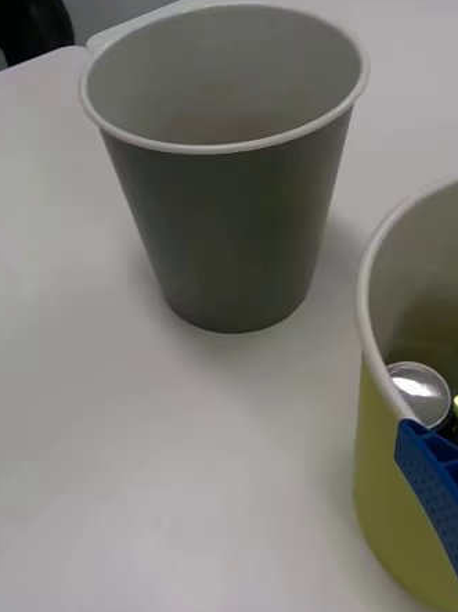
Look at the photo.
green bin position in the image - (414, 535)
